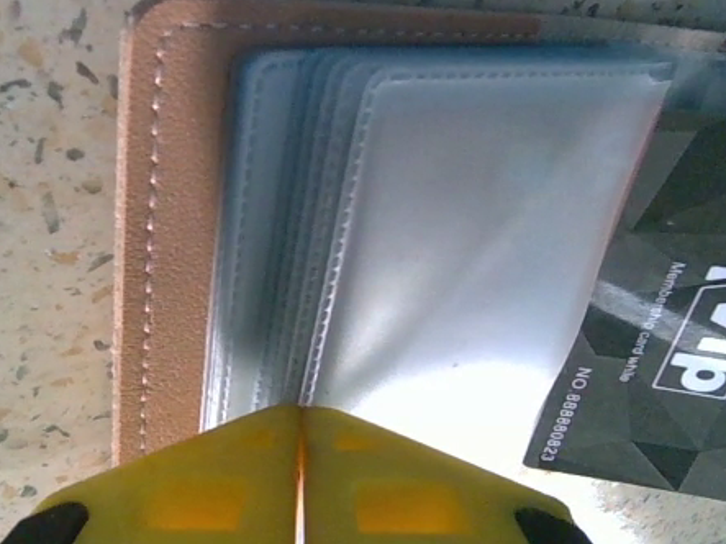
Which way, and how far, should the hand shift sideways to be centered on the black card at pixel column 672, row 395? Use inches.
3in right
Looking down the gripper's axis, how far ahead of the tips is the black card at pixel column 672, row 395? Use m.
0.03m
